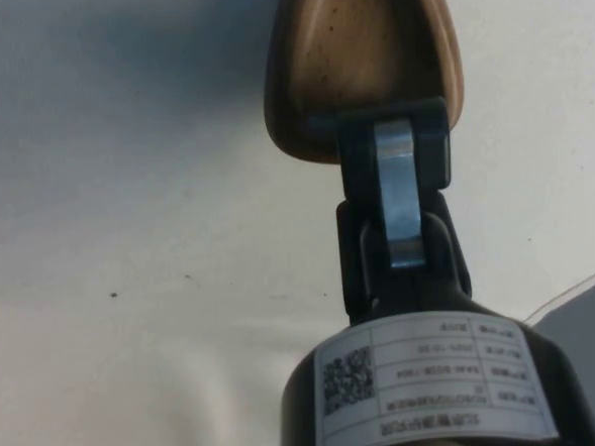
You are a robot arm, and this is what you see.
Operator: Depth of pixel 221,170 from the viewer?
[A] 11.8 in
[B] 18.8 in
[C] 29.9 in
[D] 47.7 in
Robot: [A]
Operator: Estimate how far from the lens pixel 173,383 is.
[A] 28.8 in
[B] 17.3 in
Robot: [B]
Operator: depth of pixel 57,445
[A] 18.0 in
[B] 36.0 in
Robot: [A]
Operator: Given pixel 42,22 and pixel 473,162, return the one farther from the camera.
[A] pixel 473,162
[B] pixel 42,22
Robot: [A]
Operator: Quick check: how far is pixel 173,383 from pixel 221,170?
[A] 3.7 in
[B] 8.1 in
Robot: [B]
